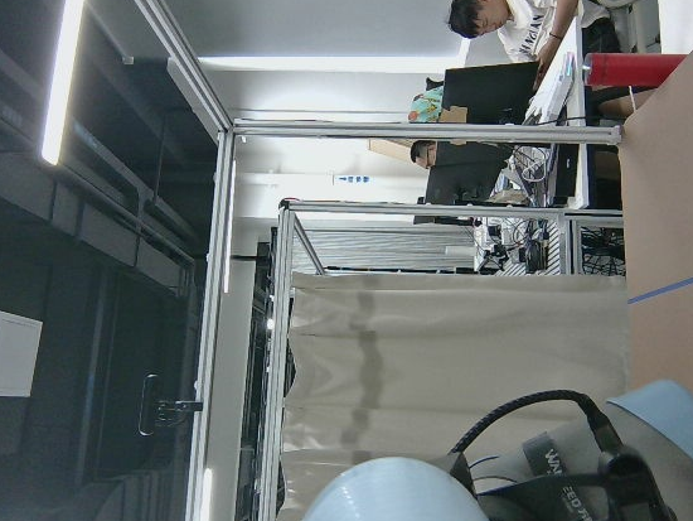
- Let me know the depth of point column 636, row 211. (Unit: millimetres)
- 1231mm.
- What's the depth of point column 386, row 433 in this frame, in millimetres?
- 1801mm.
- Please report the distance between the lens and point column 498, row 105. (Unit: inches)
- 85.5in.
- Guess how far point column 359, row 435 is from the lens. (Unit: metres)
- 1.805m.
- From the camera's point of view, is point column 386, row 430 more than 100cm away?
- Yes.
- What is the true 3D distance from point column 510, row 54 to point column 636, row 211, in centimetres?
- 204.0cm.
